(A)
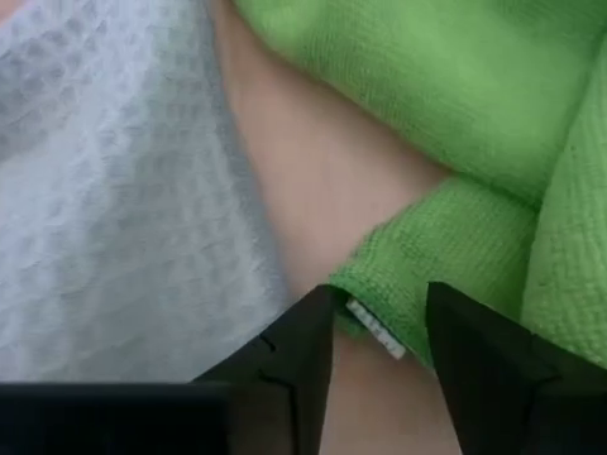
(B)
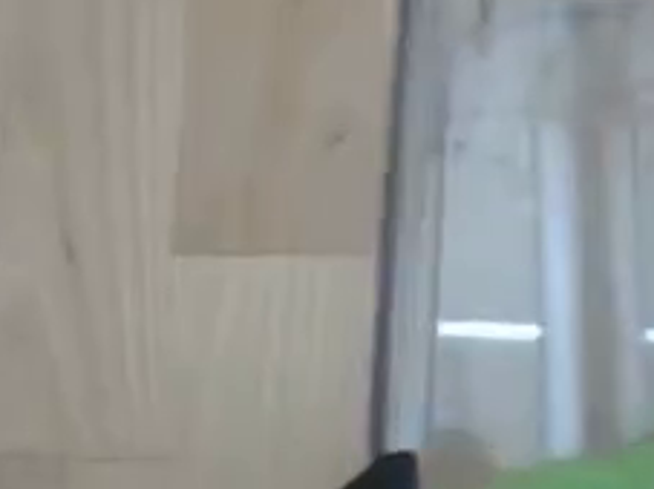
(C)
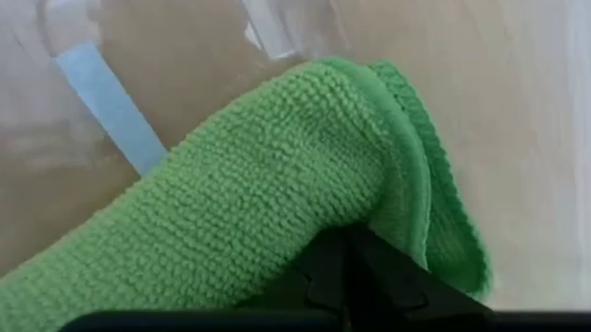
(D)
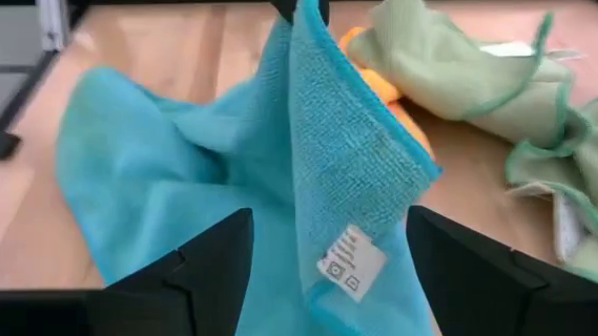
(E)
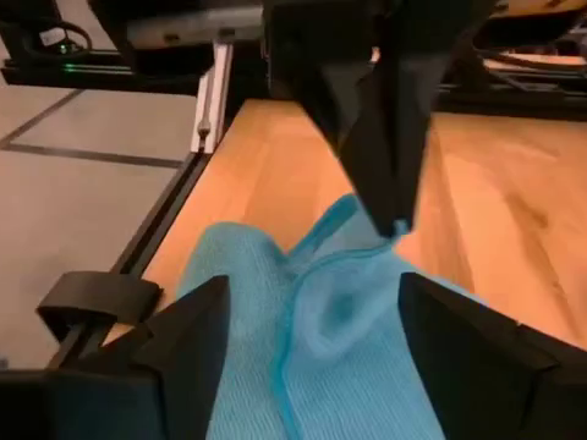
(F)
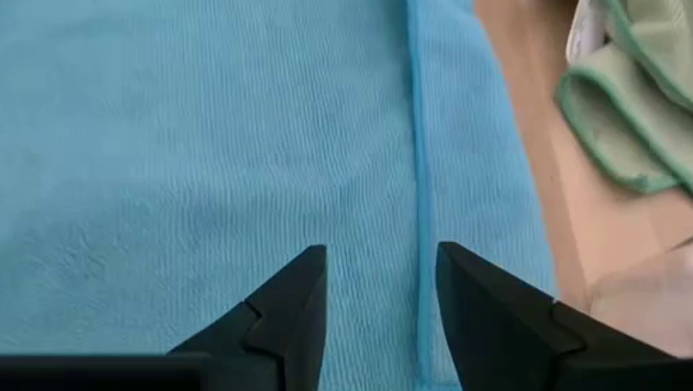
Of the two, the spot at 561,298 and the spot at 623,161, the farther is the spot at 623,161.
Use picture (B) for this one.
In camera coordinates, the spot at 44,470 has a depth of 21.2 cm.
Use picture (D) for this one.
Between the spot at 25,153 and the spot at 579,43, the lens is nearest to the spot at 25,153.
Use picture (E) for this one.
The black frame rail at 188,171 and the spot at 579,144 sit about 32.3 cm from each other.
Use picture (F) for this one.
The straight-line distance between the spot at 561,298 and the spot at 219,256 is 14.6 cm.
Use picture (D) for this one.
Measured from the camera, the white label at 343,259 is 13.7 cm away.
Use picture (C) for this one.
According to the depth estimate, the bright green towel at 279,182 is 8.3 cm from the camera.
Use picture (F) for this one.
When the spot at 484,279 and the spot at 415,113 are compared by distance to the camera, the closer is the spot at 484,279.
